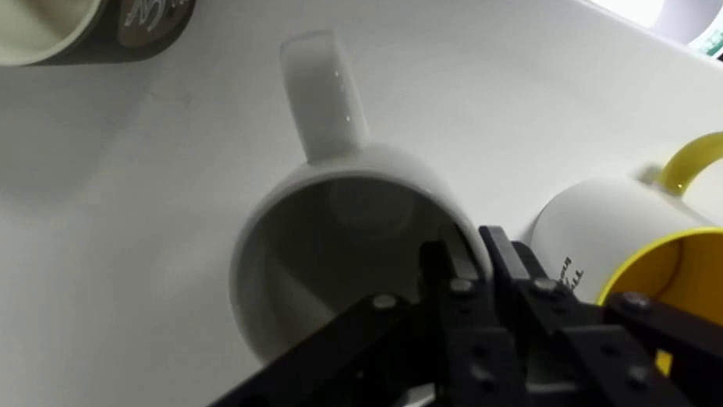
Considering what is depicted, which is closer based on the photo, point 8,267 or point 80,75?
point 80,75

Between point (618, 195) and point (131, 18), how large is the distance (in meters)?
0.229

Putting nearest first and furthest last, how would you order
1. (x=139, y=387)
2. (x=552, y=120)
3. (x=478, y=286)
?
(x=478, y=286)
(x=552, y=120)
(x=139, y=387)

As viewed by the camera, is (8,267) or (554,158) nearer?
(554,158)

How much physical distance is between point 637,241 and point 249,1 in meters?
0.211

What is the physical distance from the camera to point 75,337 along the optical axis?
1.073ft

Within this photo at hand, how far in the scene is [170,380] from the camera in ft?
1.087

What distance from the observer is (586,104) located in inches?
10.81

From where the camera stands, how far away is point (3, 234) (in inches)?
12.28

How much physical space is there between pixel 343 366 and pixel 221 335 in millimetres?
240

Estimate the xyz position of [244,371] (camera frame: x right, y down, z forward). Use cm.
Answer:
(-7.1, 10.2, 32.7)

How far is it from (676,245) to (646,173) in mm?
41

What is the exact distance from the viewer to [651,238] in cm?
19.7

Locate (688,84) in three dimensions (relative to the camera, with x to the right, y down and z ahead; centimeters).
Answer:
(16.6, -6.1, 26.9)

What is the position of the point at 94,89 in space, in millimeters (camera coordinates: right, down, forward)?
(-143, -61, 287)

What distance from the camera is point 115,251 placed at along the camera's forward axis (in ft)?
1.019

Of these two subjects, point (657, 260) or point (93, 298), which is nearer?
point (657, 260)

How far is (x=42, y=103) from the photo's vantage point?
0.952ft

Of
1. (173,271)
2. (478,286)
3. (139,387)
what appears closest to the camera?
(478,286)

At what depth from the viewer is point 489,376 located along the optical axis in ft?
0.288

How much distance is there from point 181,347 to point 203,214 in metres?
0.086

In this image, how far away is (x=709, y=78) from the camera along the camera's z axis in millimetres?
268

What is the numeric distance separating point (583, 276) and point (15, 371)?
337mm
